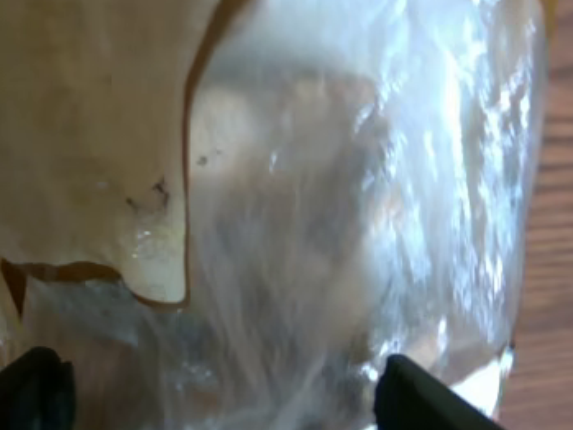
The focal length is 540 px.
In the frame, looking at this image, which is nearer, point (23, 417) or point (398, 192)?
point (23, 417)

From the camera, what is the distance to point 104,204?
9.9 cm

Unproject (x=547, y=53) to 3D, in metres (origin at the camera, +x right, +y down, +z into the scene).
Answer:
(0.051, -0.032, 0.111)

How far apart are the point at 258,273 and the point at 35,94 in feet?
0.18

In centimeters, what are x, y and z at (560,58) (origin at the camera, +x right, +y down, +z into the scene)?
(5.7, -3.3, 11.8)

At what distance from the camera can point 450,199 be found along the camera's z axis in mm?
107

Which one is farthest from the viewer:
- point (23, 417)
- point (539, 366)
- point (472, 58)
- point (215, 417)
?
point (539, 366)

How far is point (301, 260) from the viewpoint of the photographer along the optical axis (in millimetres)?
109

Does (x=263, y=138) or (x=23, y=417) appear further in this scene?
(x=263, y=138)

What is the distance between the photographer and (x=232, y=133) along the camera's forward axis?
3.88 inches

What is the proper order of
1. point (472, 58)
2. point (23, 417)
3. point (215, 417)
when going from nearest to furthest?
point (23, 417), point (472, 58), point (215, 417)

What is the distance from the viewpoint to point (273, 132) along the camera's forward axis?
9.9 cm

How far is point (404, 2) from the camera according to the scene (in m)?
0.09

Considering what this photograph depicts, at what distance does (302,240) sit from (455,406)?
0.04m

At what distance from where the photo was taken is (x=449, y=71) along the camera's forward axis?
98mm

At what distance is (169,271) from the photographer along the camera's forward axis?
0.11 m

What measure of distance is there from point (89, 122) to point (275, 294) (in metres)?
0.05

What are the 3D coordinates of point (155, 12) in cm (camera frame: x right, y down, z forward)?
(-2.3, -3.5, 8.8)

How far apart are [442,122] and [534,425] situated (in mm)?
130

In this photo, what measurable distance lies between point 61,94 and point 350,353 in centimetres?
7.8

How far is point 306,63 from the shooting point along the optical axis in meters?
0.09

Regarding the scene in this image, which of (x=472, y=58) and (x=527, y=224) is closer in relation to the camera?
(x=472, y=58)
